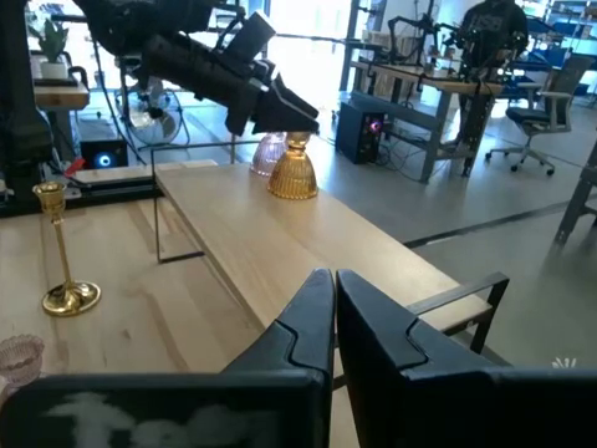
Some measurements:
> the depth at pixel [331, 111] in metres? Return JSON.
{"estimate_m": 4.58}
> What is the distance between the camera and pixel [556, 269] in metres? Return JSON.
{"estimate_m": 2.40}
> distance from camera to pixel [1, 244] in metres? Return JSON.
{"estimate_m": 0.62}
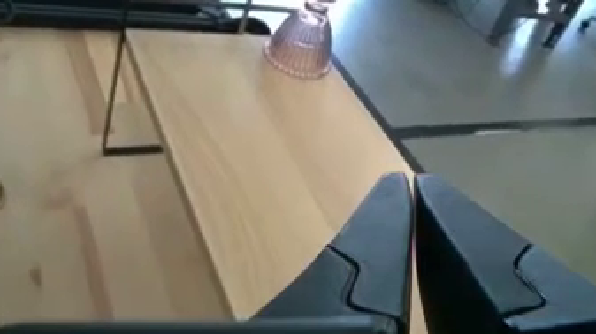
> the depth at pixel [349, 25] in metres? Return JSON.
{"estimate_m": 2.99}
> What is the distance between the camera and pixel [510, 200] in metres? Return JSON.
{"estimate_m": 2.23}
> distance from camera to pixel [543, 280] in metres? Return JSON.
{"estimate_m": 0.06}
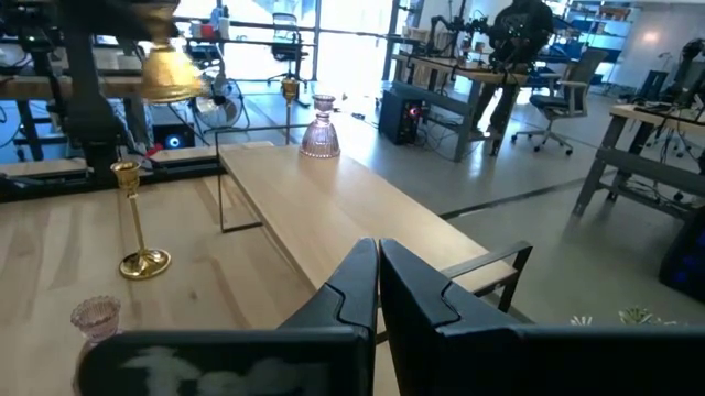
> the depth at pixel [592, 200] in metres? Return JSON.
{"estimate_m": 2.97}
> What is the distance between the camera and pixel [242, 240] in metres? Return JSON.
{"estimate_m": 0.60}
> distance from camera to pixel [251, 97] in metres? Return JSON.
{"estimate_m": 4.54}
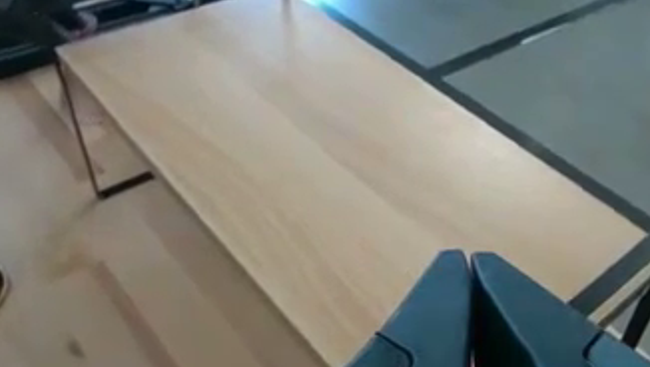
> the depth at pixel [445, 296] in metres? Return JSON.
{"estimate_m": 0.08}
> What is the distance between the camera and pixel [4, 302] in metres? Return JSON.
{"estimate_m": 0.51}
> distance from camera to pixel [509, 40] in metres? Return JSON.
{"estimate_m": 2.49}
